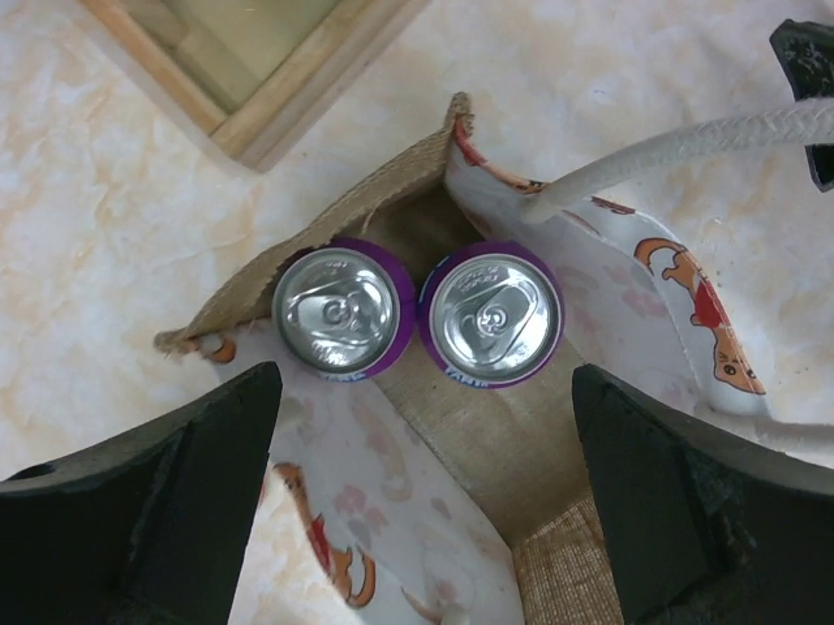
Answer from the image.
How far are the pincers' tips from the canvas bag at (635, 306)?
11.9 cm
With a tolerance of 4 cm, is the gripper pointed at the white loop handle? (yes/no)
no
Is the gripper currently to the right of the purple can at (490, 306), so that it must move left? (yes/no)
no
Quick one: depth of the purple can at (490, 306)?
21.1 cm
